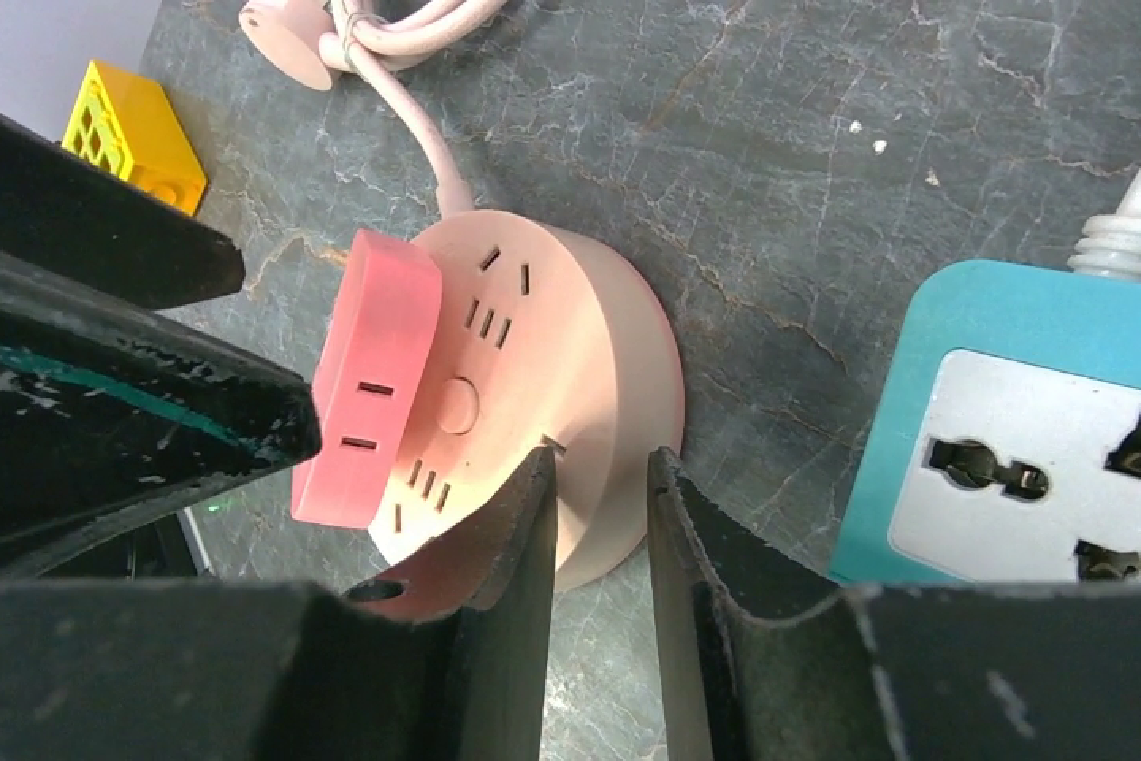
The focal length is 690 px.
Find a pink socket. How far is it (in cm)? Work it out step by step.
Pixel: (387, 308)
Edges: (326, 524), (405, 243)
Apparent span = sqrt((405 - 326)**2 + (524 - 243)**2) = 292 px
Real span ~ 6.5 cm
Depth = focal length * real span / apparent span = 690 * 6.5 / 292 = 15.4 cm
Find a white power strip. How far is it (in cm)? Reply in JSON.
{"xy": [992, 530], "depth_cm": 10.1}
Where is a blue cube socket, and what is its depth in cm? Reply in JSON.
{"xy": [1081, 413], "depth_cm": 9.5}
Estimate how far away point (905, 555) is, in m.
0.108
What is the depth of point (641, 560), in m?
0.173
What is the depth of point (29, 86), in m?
0.433
